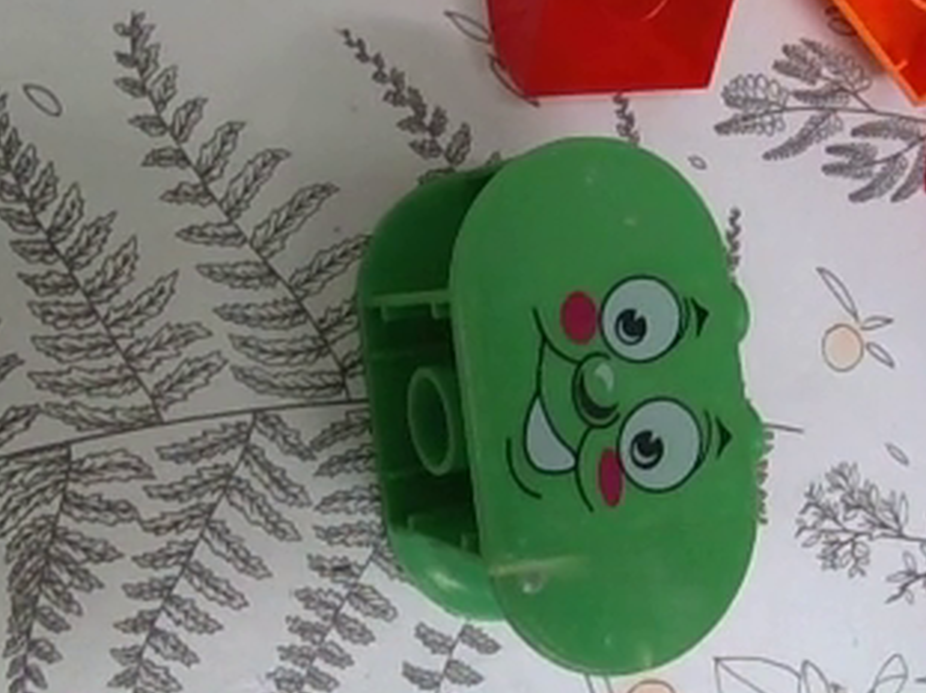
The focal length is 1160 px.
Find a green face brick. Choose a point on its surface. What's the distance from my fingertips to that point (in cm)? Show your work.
Where the fingertips would meet: at (473, 681), depth: about 9.4 cm
Green face brick: at (570, 435), depth: about 13.3 cm
Forward = object depth - fingertip depth = 13.3 - 9.4 = 3.9 cm
Right of the fingertips: about 1.2 cm
Down from the fingertips: about -1.4 cm
Distance = sqrt(forward^2 + right^2 + down^2) = sqrt(3.9^2 + 1.2^2 + (-1.4)^2) = 4.3 cm
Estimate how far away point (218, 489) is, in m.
0.148
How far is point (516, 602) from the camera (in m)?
0.129
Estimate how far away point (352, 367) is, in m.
0.156
